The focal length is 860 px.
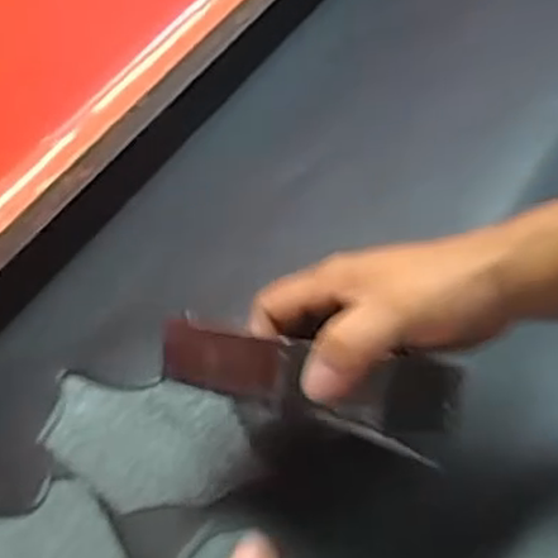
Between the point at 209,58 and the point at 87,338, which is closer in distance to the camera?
the point at 87,338

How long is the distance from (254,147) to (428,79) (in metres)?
0.149

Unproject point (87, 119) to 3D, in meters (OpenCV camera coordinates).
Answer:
(-0.129, -0.106, 0.585)

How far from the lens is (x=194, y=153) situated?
661 millimetres

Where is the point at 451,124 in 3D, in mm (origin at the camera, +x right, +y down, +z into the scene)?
(130, -116, 667)

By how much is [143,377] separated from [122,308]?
0.071 meters

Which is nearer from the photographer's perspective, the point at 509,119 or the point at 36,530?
the point at 36,530

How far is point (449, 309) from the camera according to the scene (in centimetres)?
37.8

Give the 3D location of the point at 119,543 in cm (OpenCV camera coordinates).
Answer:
(-8.7, 14.5, 45.5)

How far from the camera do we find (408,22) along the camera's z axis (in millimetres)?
735

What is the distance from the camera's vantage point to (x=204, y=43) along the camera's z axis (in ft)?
2.126

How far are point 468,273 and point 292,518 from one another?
173 millimetres

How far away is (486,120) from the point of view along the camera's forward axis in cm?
66.4

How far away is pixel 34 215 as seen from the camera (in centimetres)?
56.5

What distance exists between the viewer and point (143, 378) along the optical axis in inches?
20.75

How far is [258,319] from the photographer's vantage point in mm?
426

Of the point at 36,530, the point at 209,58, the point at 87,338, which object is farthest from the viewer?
the point at 209,58

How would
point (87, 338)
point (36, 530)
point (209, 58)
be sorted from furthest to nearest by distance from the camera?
point (209, 58) → point (87, 338) → point (36, 530)

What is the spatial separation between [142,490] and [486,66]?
1.409 feet

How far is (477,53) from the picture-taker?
701 millimetres

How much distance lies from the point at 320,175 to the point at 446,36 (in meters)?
0.170

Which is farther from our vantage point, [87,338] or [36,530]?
[87,338]

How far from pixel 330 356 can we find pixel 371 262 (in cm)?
6.5
